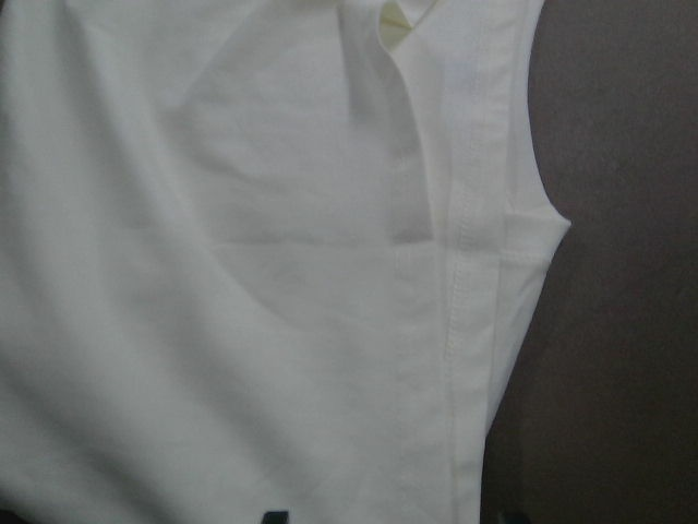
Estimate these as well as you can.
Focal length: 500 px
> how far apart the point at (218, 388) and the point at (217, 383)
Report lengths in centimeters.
0.2 centimetres
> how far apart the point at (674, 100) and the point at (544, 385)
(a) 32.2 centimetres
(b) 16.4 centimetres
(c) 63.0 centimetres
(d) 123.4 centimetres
(b)
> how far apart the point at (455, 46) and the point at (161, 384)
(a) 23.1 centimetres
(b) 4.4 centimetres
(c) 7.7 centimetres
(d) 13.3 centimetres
(a)
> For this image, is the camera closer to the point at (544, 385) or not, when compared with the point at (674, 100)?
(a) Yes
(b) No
(a)
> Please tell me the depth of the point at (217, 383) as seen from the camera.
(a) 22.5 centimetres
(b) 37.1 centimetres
(a)
